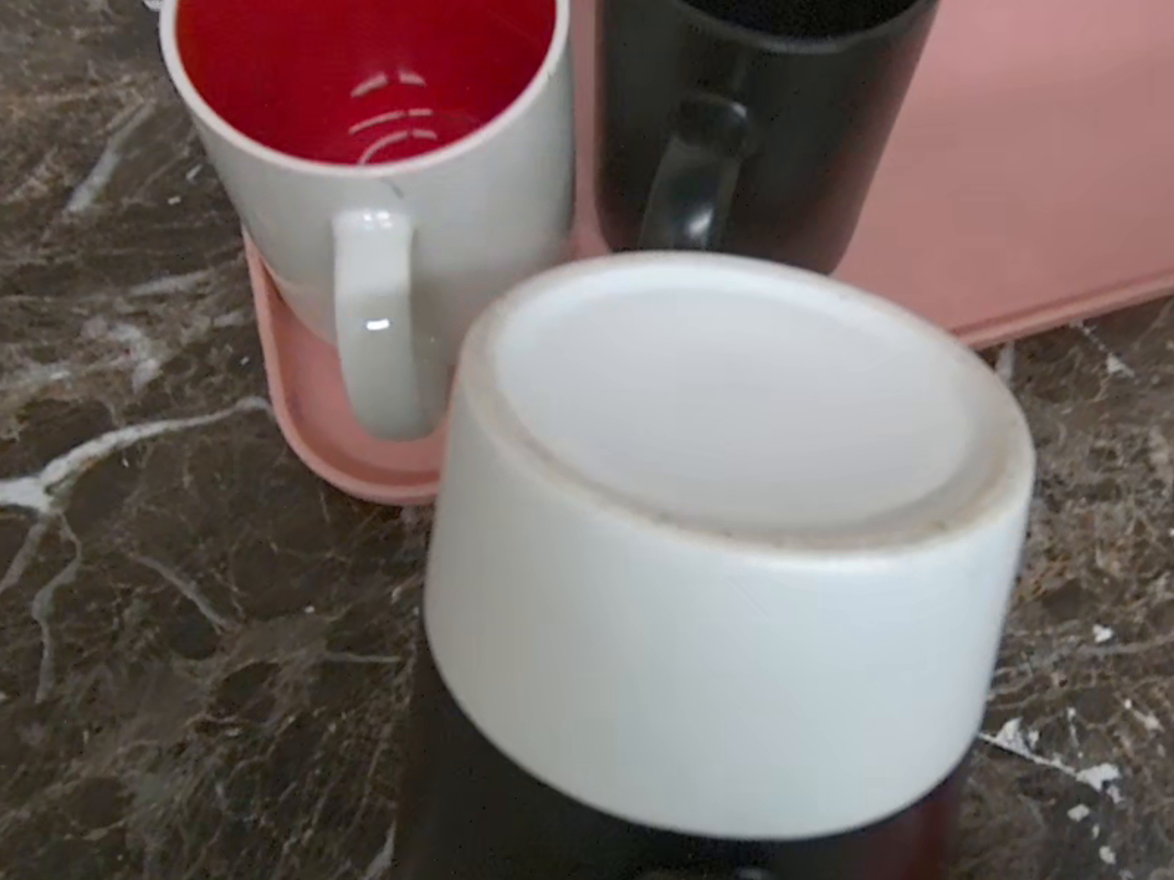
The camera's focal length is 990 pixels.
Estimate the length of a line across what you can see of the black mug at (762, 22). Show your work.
Physical span ≈ 7.0 cm
Edges: (600, 22), (930, 22)
Span in the image = 930 − 600 = 330 px
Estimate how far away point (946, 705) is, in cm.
10.0
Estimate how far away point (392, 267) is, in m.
0.200
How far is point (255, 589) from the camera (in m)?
0.240
